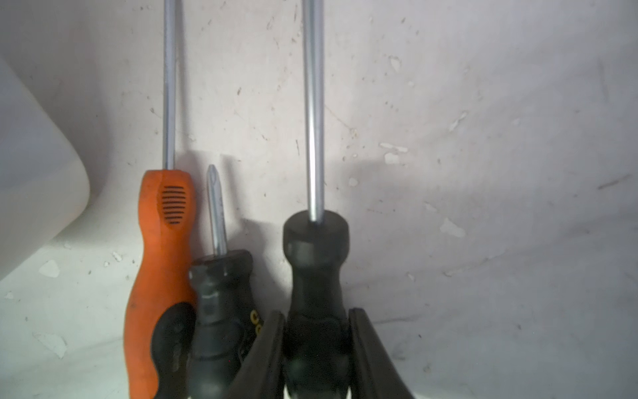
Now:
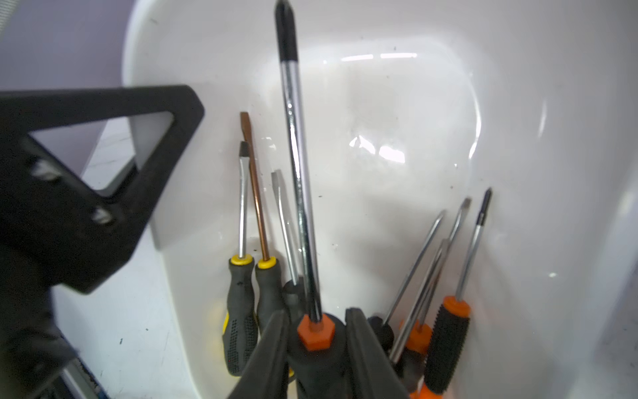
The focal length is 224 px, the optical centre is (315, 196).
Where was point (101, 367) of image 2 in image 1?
out of view
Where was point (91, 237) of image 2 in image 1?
out of view
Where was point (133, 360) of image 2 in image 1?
out of view
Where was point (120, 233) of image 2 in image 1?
moved
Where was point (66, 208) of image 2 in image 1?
out of view
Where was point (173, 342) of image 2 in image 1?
out of view
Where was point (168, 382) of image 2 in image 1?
out of view
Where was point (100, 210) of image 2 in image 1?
out of view
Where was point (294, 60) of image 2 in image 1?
out of view
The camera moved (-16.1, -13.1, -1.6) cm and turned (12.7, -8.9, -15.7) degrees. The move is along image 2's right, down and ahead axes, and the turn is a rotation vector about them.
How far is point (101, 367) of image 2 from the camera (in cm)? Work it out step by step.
Match in image 1: out of view, so can't triangulate
Estimated depth ≈ 26.4 cm
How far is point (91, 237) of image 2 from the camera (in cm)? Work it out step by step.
Match in image 1: out of view, so can't triangulate
Estimated depth ≈ 8.4 cm
